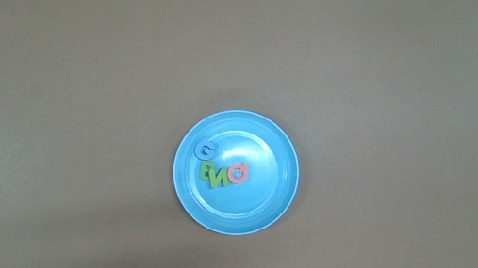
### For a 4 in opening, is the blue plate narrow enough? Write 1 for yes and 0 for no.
0

